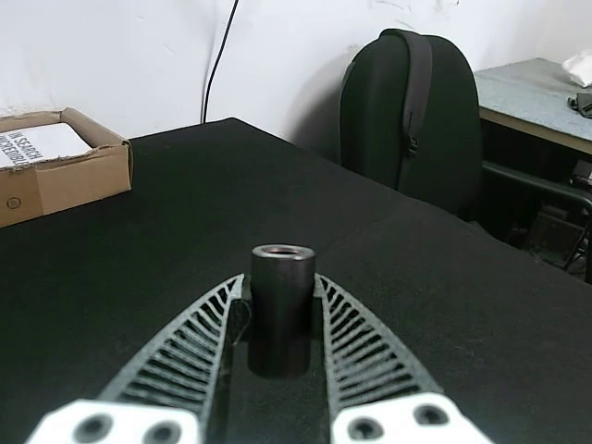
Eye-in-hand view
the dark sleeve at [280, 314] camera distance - 0.13 m
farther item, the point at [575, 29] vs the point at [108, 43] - the point at [575, 29]
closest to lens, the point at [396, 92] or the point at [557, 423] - the point at [557, 423]
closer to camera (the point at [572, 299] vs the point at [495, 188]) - the point at [572, 299]
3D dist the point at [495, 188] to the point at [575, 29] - 1.49 m
